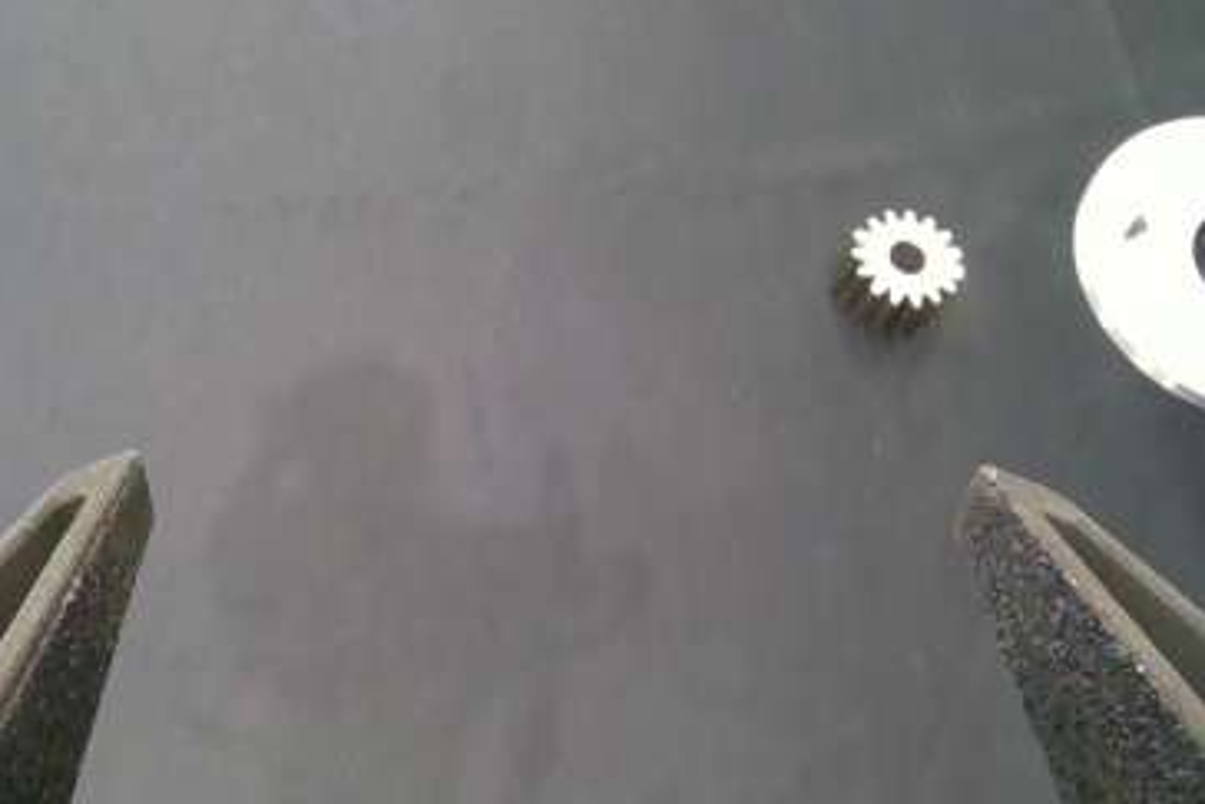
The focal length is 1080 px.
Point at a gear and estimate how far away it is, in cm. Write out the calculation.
Position in the image: (898, 276)
Edges: (872, 329), (927, 219)
Apparent size = √((927 - 872)² + (329 - 219)²) = 123 px
True size ≈ 4.6 cm
Depth = focal length · true size / apparent size = 1080 · 4.6 / 123 = 40.4 cm
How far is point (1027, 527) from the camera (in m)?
0.110
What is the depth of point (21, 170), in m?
0.423
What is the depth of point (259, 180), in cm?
42.8
